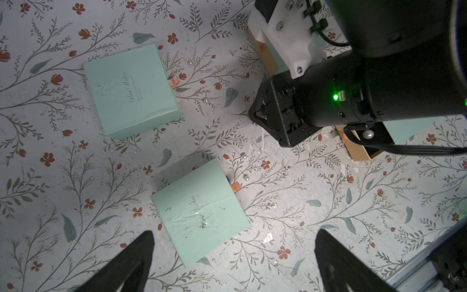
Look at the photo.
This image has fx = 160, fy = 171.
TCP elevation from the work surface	15cm.
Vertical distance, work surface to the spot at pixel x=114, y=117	4cm.
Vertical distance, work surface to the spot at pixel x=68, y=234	0cm.
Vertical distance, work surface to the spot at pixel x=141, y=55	3cm.
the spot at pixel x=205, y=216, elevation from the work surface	3cm.
